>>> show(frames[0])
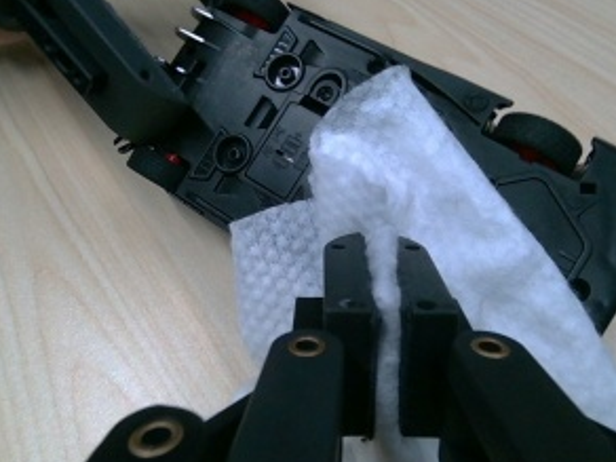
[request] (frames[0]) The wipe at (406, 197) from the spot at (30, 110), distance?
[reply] 18.0 centimetres.
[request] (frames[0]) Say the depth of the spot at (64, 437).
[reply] 12.1 centimetres.
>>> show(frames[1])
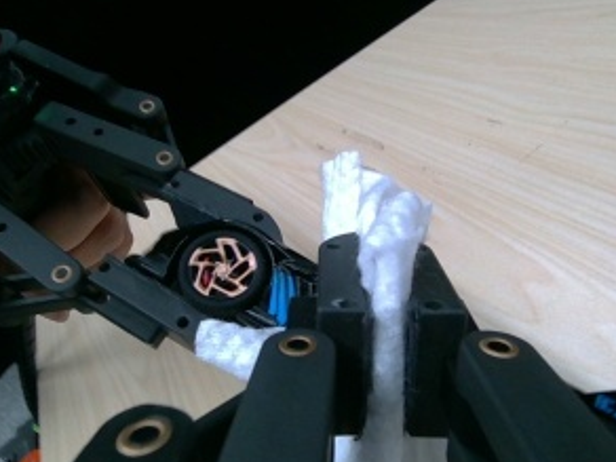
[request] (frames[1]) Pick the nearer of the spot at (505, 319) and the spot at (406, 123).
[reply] The spot at (505, 319).
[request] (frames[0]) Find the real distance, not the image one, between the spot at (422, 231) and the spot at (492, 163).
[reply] 2.1 centimetres.
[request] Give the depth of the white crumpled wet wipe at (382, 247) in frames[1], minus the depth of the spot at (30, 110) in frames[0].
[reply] -11.0 centimetres.
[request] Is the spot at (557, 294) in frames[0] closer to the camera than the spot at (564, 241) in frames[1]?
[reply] Yes.
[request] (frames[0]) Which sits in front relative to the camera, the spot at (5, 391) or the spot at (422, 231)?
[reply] The spot at (422, 231).
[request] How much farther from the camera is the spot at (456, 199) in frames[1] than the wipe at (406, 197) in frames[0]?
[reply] 17.4 centimetres.
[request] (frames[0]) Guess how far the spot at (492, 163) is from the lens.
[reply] 9.6 centimetres.
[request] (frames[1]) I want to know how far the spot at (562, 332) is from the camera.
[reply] 18.4 centimetres.
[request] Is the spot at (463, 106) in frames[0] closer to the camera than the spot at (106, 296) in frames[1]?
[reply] Yes.
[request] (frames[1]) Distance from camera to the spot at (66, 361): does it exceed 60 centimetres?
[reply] No.
